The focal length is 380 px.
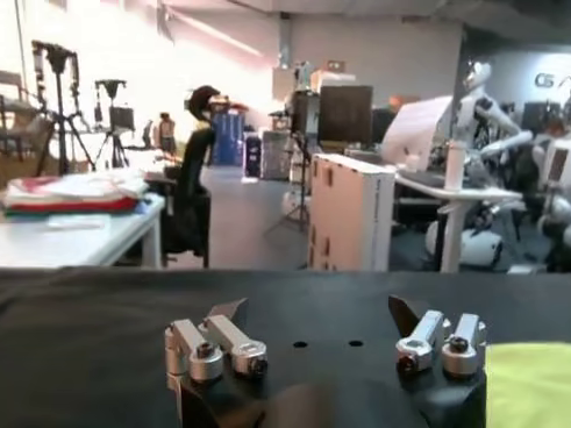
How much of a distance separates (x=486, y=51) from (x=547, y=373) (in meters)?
7.652

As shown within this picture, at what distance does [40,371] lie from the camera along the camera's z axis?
1.249ft

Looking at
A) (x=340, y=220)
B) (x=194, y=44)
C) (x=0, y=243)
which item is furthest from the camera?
(x=194, y=44)

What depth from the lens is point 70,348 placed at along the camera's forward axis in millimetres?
419

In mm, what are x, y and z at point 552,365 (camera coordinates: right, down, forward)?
(286, 162, 389)

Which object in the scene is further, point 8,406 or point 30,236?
point 30,236

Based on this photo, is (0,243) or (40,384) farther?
(0,243)

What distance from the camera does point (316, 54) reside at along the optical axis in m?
6.806

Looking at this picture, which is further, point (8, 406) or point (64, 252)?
point (64, 252)

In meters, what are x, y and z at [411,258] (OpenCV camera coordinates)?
(1.043, 0.369, 3.108)

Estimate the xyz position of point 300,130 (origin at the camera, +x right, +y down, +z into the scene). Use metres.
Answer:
(0.133, -0.706, 3.248)

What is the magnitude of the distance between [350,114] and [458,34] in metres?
6.083

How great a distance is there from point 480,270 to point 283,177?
4.091 m

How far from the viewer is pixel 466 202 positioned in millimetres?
1538

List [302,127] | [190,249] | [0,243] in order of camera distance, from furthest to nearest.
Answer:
[302,127]
[190,249]
[0,243]

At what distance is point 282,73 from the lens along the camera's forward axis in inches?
261.74

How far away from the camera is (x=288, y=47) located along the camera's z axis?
6765mm

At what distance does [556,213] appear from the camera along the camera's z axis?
1.556 m

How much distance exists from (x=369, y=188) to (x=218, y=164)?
20.080ft

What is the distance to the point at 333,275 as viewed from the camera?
630 mm

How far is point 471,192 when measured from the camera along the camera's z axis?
1440mm

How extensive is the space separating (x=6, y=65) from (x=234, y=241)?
3.758 m

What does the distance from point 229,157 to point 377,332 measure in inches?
267.45
